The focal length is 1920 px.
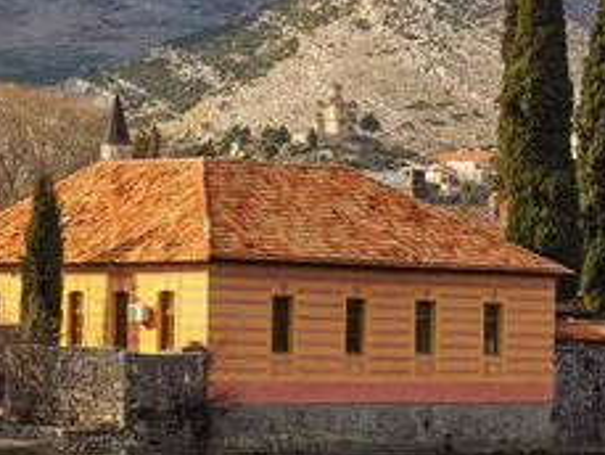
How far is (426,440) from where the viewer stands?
155 feet

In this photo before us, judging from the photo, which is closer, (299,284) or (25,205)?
(299,284)

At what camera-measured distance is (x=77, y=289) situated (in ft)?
160

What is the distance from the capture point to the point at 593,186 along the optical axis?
58.8 metres

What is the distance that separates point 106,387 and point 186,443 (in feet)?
7.22

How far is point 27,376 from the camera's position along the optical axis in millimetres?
44831

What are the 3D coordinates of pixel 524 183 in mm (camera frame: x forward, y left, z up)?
(55242, -6366, 1250)

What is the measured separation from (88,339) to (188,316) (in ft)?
14.2

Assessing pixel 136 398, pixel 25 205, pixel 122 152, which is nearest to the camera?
pixel 136 398

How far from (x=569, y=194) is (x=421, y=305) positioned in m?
9.57

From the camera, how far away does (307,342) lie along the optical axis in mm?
45447

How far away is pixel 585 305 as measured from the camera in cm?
5909

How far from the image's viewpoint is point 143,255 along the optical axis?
4583 cm

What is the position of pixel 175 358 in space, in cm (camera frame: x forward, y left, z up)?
(4363, 288, -297)

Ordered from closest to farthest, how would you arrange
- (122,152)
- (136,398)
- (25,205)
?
(136,398) < (25,205) < (122,152)

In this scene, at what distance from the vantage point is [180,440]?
43.7m

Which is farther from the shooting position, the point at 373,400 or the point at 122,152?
the point at 122,152

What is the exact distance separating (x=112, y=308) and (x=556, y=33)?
54.5ft

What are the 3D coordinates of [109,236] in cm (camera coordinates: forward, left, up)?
(4825, 485, -23)

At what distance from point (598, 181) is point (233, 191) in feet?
51.3

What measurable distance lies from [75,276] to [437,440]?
32.8ft

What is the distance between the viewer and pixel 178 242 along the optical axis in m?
45.6
